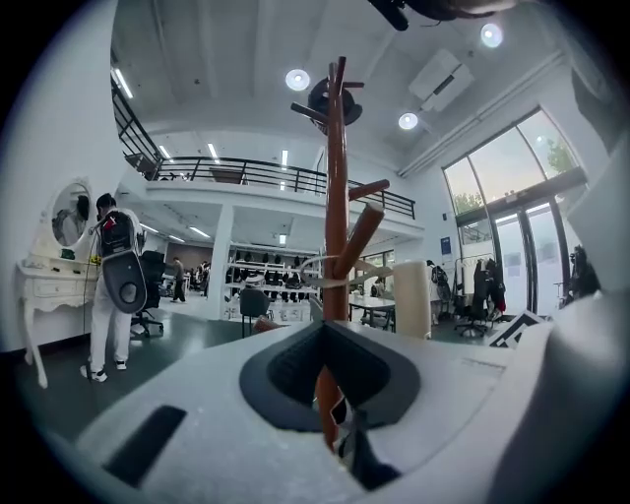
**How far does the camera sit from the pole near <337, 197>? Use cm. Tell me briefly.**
Roughly 20 centimetres from the viewpoint.

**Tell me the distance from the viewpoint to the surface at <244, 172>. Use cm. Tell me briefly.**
The depth is 313 centimetres.

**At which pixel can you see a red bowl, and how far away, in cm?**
This image doesn't seem to have a red bowl in it.

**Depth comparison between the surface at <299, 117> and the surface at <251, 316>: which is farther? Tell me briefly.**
Farther: the surface at <299, 117>

